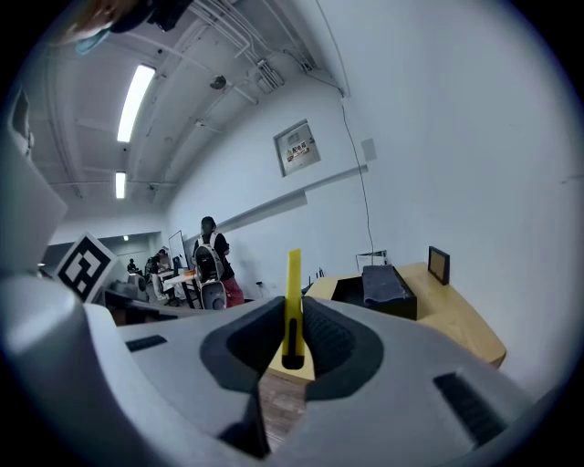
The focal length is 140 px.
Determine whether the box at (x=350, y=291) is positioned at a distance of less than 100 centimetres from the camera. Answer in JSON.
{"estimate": true}
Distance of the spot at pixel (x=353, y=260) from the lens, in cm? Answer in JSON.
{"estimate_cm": 125}
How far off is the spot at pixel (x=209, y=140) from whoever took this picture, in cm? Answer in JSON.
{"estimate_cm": 217}
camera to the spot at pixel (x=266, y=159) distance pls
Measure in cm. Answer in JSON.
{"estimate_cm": 156}
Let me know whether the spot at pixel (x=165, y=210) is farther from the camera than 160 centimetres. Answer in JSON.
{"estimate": true}
